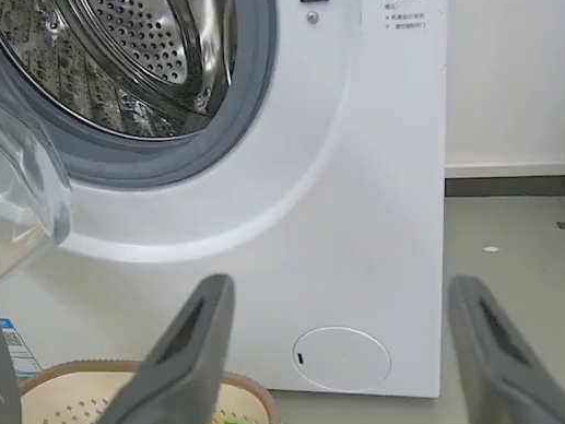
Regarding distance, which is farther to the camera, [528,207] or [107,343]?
[528,207]

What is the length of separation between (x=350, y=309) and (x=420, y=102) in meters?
0.233

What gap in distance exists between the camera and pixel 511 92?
896 millimetres

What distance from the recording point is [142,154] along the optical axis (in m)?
0.551

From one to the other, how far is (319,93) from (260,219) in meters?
0.139

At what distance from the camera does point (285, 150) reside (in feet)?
1.621

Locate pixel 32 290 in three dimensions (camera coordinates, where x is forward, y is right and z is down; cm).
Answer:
(64.8, -29.1, 9.2)

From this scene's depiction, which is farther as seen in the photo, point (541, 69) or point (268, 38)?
point (541, 69)

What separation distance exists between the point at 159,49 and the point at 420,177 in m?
0.563

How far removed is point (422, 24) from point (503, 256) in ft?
1.870

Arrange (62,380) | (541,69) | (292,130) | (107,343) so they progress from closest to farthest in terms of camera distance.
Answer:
(292,130) → (62,380) → (107,343) → (541,69)

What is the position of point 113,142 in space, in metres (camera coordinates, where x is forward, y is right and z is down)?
(0.575, -0.171, -0.070)

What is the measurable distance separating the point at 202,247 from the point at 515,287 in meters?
0.495

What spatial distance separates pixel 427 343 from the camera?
55.7cm

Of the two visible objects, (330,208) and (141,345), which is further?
(141,345)

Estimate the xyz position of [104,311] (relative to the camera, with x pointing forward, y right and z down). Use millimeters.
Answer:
(641, -207, 117)

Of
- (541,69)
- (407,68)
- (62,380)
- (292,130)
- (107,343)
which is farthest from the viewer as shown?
(541,69)

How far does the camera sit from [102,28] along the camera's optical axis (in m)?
0.866

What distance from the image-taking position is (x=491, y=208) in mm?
979

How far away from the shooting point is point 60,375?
0.576m

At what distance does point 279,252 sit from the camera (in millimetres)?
535

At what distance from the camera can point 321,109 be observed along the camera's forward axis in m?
0.464
